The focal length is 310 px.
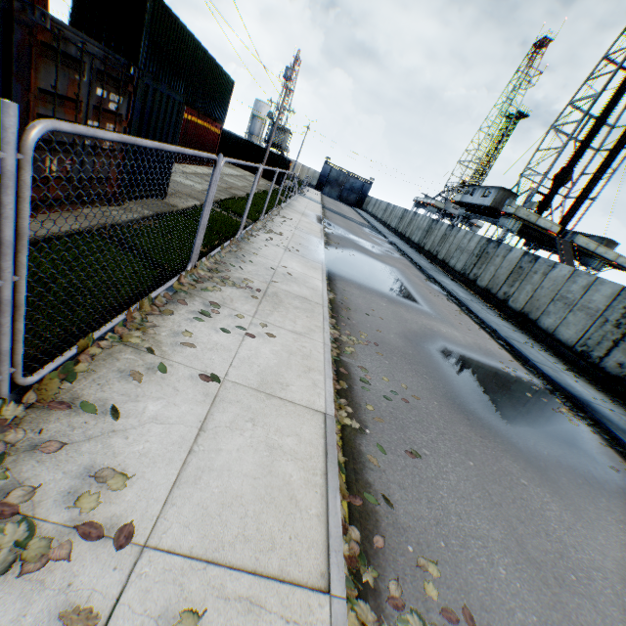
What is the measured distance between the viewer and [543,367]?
10.5m

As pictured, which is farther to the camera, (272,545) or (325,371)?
(325,371)

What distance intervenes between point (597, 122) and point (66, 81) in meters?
38.4

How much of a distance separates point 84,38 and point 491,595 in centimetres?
935

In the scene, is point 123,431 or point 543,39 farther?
point 543,39

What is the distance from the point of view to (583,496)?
16.5 feet

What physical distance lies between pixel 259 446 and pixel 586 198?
3851cm

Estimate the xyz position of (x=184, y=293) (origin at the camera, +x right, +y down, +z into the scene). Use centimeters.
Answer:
(-215, -32, 523)

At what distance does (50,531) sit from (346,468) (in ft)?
8.68

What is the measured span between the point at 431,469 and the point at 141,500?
3451mm

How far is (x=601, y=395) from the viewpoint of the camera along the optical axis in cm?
1023

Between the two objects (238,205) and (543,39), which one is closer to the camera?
(238,205)

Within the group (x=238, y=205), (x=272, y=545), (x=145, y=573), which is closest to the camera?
(x=145, y=573)

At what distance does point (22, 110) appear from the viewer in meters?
4.72

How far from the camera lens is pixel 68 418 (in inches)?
103

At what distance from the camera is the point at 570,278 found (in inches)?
545

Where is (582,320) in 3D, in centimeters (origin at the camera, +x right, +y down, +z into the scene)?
(1086, 30, 1261)

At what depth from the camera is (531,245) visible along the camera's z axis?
1389 inches

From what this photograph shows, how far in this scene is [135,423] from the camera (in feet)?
9.25

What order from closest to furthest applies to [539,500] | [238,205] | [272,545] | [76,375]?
[272,545] < [76,375] < [539,500] < [238,205]

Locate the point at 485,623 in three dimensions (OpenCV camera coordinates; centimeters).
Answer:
(149, 268, 270)

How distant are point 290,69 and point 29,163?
28.2 meters

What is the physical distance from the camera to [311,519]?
105 inches
